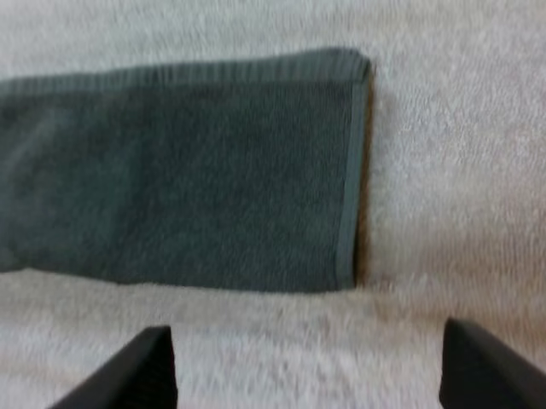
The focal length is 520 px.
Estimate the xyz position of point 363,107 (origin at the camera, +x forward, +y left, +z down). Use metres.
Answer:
(0.296, -0.048, -0.060)

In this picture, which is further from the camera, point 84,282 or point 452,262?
point 84,282

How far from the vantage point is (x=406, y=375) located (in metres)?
0.274

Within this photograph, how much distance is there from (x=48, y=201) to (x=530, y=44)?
32.0 centimetres

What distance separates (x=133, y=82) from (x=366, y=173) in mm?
175

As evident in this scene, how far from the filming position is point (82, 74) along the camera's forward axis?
373 millimetres

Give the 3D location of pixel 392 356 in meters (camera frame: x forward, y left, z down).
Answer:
(0.278, -0.060, 0.077)

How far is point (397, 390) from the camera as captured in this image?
0.275 meters

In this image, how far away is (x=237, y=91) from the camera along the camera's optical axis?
327 millimetres

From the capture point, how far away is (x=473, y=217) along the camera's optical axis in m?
0.270

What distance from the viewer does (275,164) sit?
0.311m

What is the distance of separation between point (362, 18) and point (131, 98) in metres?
0.161

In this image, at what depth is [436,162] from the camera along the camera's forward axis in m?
0.279

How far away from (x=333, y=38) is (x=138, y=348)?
0.833ft

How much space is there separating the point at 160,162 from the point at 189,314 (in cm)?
10.1

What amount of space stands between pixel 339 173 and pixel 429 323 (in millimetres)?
95

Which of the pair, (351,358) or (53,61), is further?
(53,61)

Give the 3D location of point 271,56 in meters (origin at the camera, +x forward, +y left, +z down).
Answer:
(0.321, 0.005, -0.096)

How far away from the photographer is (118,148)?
355 mm

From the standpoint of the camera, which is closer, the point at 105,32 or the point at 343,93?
the point at 343,93

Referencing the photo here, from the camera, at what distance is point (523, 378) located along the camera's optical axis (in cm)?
8.6
